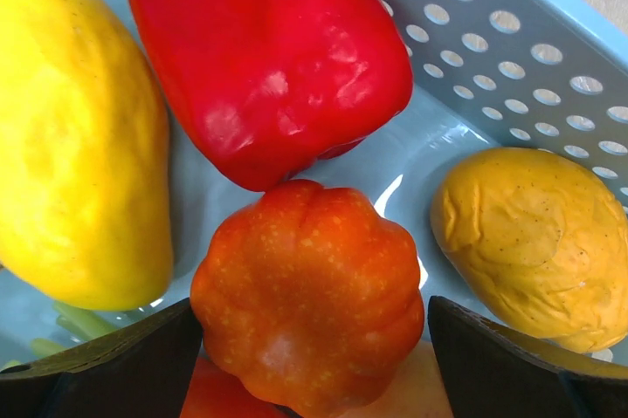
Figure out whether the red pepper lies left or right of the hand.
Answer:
left
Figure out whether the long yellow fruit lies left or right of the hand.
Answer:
left
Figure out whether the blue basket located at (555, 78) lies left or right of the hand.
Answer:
right
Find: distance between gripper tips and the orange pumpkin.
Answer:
1.7 inches
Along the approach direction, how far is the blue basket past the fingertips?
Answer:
0.9 inches
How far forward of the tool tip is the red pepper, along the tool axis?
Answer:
0.5 inches
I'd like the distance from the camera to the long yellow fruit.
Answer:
4.3 inches
